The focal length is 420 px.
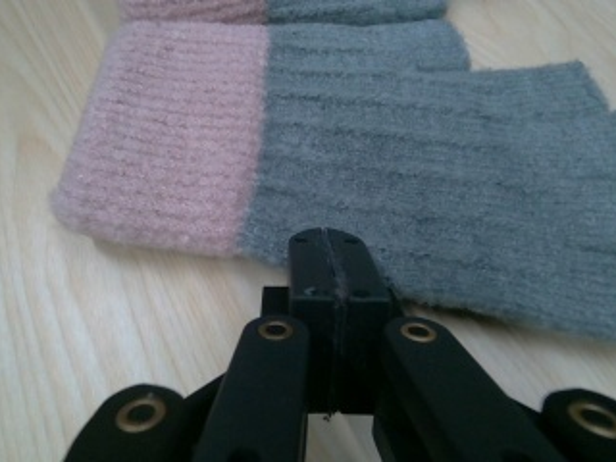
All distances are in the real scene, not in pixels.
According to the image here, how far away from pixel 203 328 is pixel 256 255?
0.096ft

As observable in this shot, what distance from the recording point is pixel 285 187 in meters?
0.10

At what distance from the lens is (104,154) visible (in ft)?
0.33

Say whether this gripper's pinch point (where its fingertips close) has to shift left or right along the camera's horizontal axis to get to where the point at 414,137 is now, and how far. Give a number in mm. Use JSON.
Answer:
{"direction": "right", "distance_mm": 26}

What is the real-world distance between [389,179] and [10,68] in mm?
148

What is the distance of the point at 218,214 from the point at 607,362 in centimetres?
9.4

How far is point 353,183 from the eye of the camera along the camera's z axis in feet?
0.34

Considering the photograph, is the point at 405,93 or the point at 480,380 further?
the point at 405,93

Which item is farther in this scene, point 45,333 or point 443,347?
point 45,333

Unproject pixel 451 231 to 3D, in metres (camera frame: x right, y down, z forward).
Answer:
(0.033, 0.000, 0.098)

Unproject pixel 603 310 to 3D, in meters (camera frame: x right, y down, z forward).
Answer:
(0.062, 0.017, 0.092)

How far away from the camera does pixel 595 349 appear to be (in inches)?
3.80

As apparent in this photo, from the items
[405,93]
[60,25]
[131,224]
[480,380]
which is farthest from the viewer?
[60,25]

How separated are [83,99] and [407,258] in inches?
4.89

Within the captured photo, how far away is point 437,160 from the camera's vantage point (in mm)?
106

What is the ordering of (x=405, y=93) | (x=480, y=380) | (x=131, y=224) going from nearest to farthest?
(x=480, y=380)
(x=131, y=224)
(x=405, y=93)

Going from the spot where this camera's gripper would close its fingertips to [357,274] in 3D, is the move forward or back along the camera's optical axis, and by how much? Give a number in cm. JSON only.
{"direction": "back", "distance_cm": 3.5}

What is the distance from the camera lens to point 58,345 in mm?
107

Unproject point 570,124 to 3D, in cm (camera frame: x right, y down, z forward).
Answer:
(7.1, -2.9, 11.7)

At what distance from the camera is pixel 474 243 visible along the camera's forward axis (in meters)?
0.10

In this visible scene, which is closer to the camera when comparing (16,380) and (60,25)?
(16,380)

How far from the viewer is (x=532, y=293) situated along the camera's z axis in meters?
0.09

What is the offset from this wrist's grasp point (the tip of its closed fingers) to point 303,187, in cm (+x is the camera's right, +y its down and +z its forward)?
(-0.3, -1.7, -1.0)

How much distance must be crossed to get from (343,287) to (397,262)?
26mm

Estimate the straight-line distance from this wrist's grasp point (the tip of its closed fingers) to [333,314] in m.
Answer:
0.04

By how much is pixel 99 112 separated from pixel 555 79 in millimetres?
132

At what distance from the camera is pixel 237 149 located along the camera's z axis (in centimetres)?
10.8
